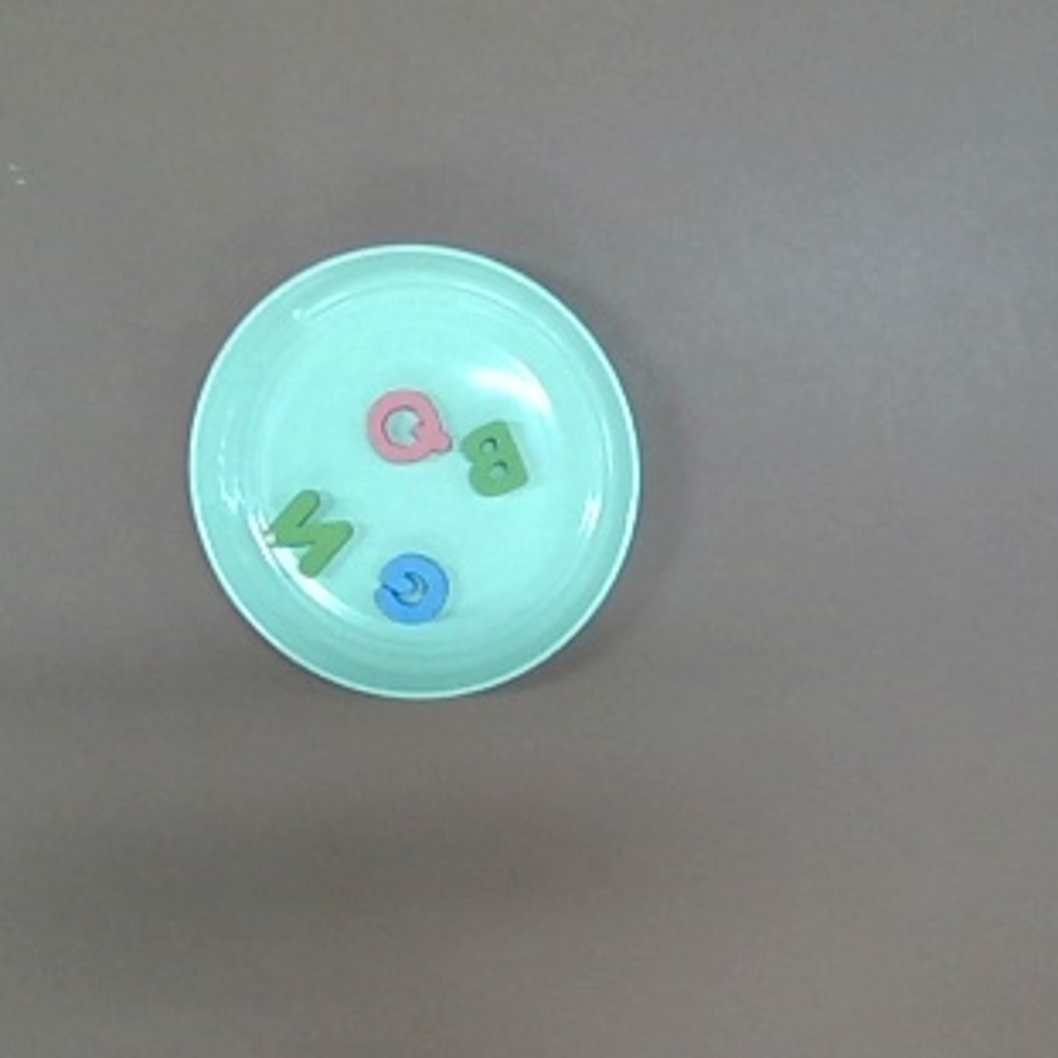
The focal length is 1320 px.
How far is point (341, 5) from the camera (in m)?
0.57
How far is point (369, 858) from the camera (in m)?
0.63
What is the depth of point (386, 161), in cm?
58.1
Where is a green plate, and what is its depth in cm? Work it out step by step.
Pixel: (416, 454)
Edges: (415, 246), (415, 695)
Apparent span = 695 - 246 = 449 px
Real span: about 19.7 cm
Distance from the camera = focal length * real span / apparent span = 1320 * 19.7 / 449 = 57.9 cm
